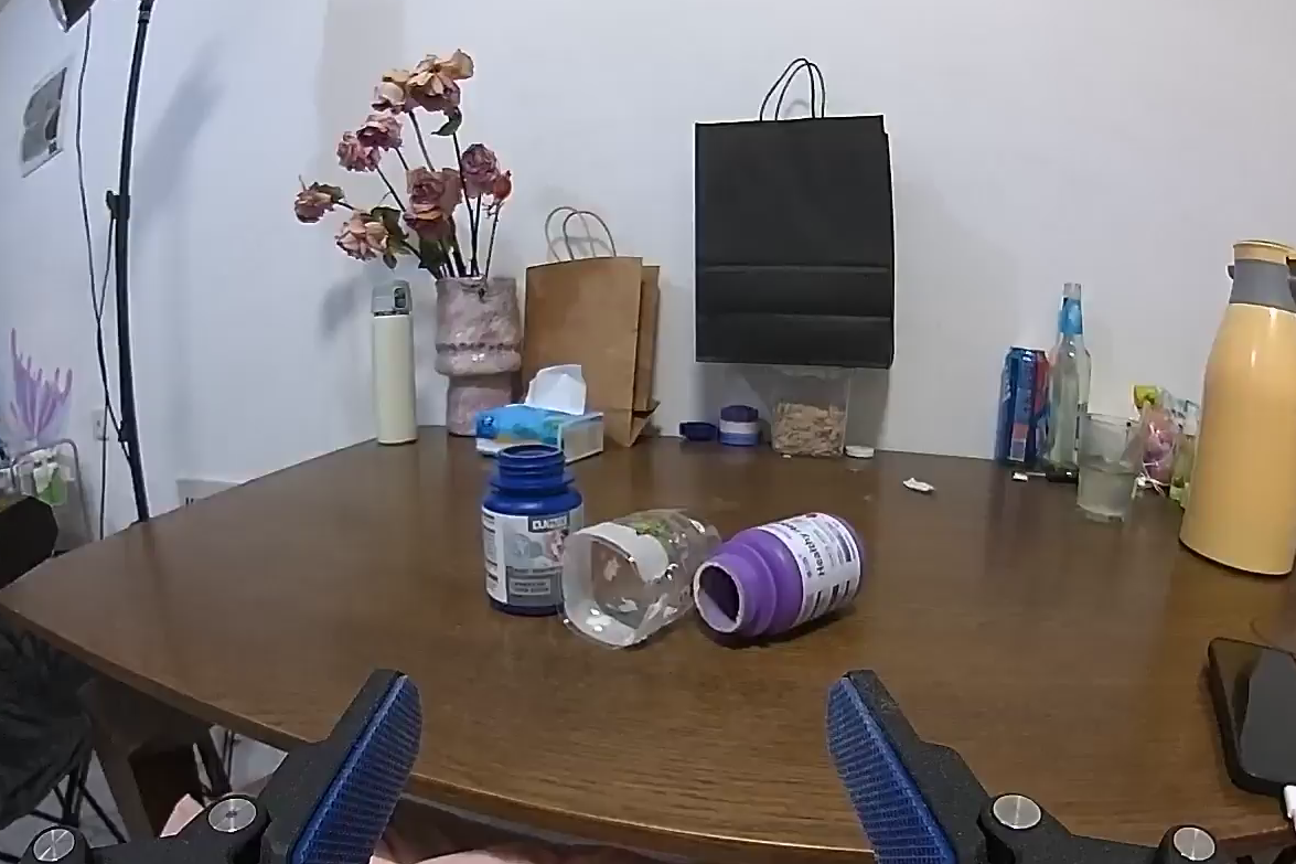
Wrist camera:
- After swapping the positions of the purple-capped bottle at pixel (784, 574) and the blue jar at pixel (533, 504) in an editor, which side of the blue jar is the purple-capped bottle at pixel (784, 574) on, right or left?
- left
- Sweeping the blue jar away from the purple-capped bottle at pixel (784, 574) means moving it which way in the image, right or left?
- left
